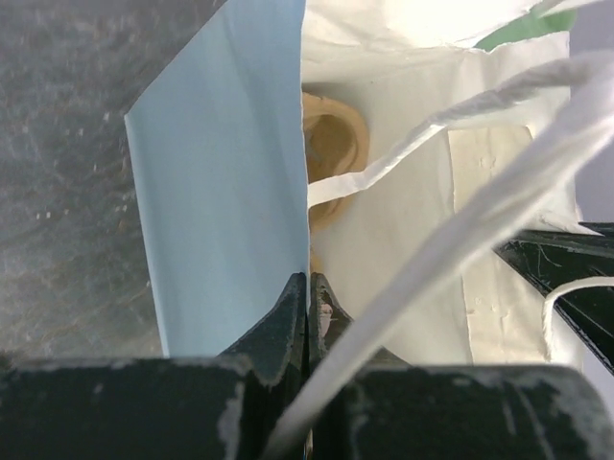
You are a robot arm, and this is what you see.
### Depth of pixel (507, 256) from the viewer? No need to be exact.
Maybe 187 mm.

### Pixel (282, 368) or pixel (574, 294): which one is nearer the camera?
Pixel (282, 368) is the nearer one.

### What's the distance from my viewpoint to pixel (59, 78)? No need to be exact.
About 356 mm.

### Tell me how far into the scene pixel (556, 278) sits, measured from the camera. No need to be exact.
Maybe 174 mm.

### What distance is pixel (99, 256) from the camera at? No need to be exact.
376 mm or so.

### dist pixel (574, 294) to pixel (556, 278)? No need to be exact.
9 mm

